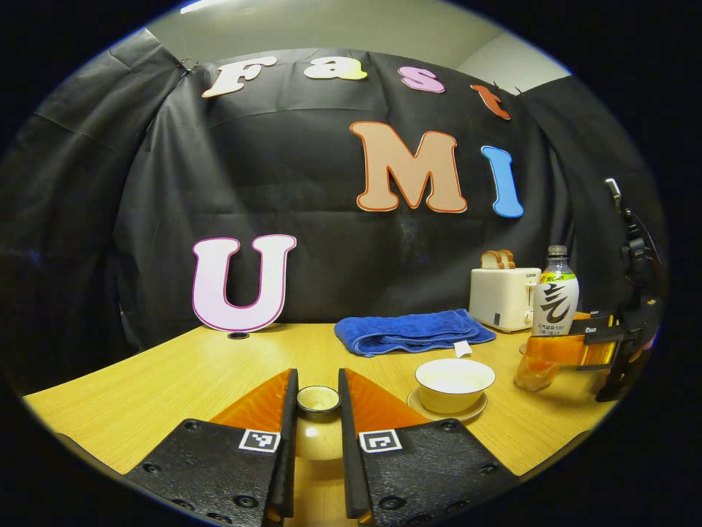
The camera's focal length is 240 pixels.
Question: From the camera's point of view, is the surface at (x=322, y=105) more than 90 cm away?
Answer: no

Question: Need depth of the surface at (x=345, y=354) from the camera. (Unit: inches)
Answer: about 17.3 in

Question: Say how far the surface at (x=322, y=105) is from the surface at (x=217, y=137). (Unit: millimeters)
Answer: about 385 mm

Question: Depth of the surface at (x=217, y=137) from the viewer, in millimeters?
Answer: about 604 mm

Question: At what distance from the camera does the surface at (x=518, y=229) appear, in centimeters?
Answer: about 73.8 cm

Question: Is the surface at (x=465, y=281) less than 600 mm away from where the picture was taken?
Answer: no

